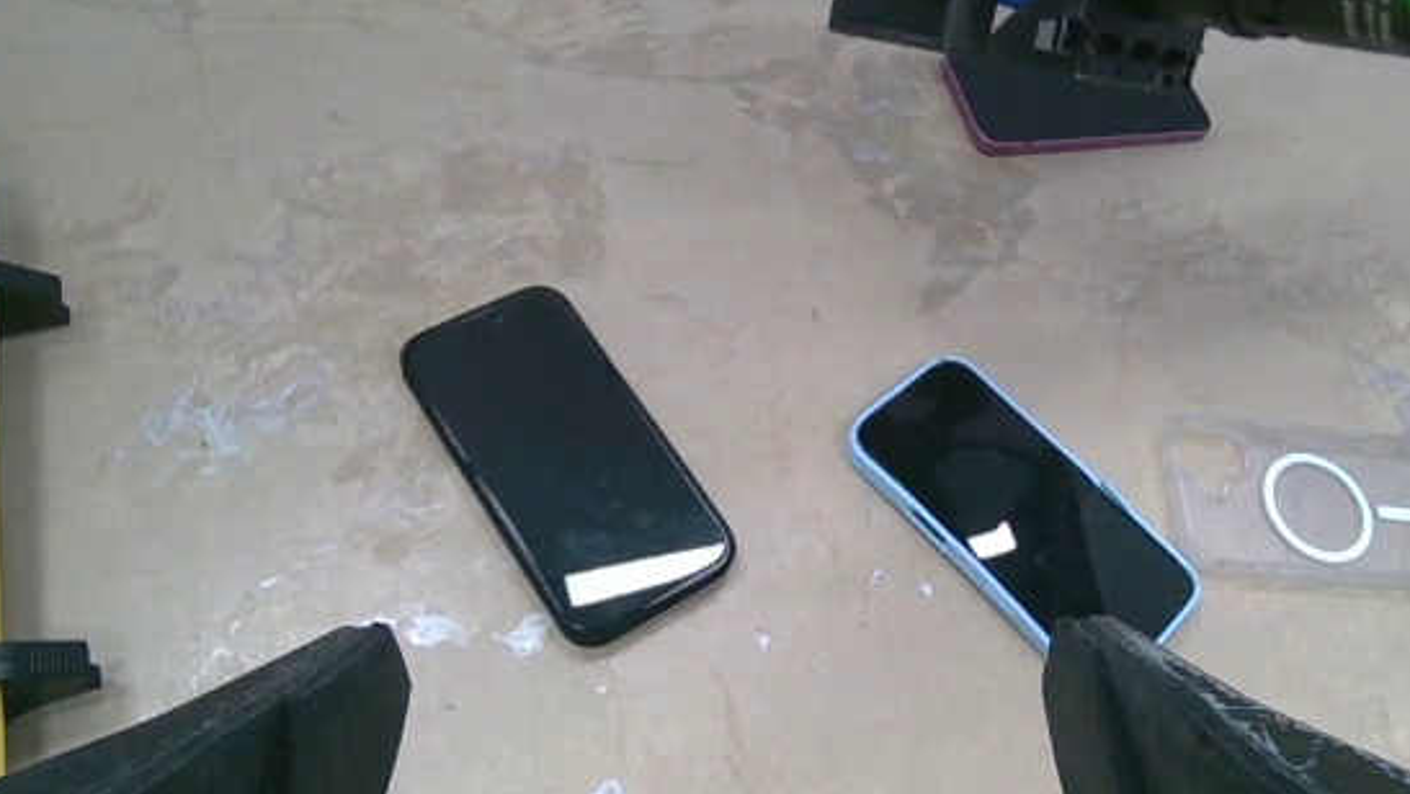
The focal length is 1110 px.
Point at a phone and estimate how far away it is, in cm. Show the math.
Position in the image: (583, 485)
Endpoints: (486, 508), (644, 410)
Span in pixels = √((644 - 486)² + (508 - 410)²) = 186 px
Physical span ≈ 7.4 cm
Depth = focal length × physical span / span in pixels = 1110 × 7.4 / 186 = 44.2 cm
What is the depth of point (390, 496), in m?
0.425
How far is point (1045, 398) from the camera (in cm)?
50.5
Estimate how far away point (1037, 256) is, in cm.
54.6
